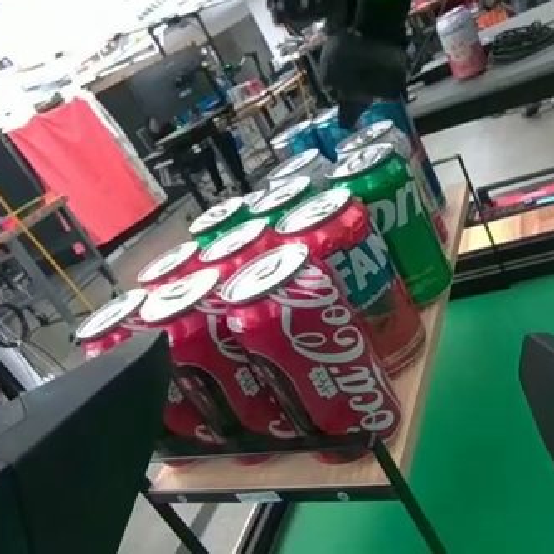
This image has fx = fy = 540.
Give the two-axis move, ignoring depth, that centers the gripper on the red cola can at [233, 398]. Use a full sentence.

In the plane perpendicular to the gripper's axis, the tool must move to align with the red cola can at [233, 398] by 5 centimetres left and 13 centimetres down.

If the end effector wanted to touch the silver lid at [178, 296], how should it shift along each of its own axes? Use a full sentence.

In the gripper frame, the offset from the fingertips to the silver lid at [178, 296] is 8 centimetres left, 7 centimetres down and 20 centimetres forward.

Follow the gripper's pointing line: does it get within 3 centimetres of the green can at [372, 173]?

no

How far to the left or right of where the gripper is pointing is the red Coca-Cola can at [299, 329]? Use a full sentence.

To line the gripper up with the red Coca-Cola can at [299, 329], it needs to move 1 centimetre left.

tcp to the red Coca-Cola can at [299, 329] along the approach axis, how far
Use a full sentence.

In the gripper's forward direction, the gap from the tips to the red Coca-Cola can at [299, 329] measures 15 centimetres.

